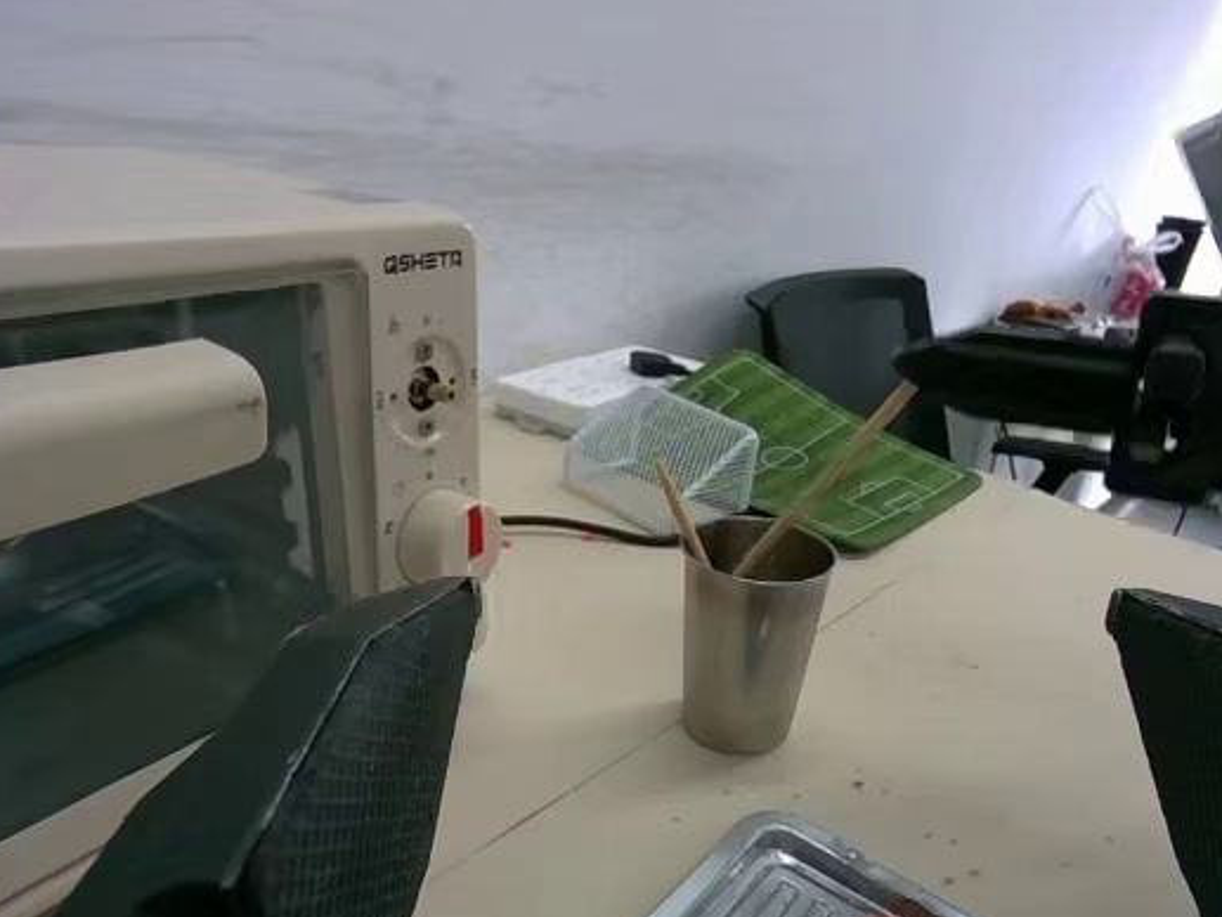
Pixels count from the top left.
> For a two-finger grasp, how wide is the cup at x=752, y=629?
0.052 m
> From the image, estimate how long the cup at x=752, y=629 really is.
0.081 m
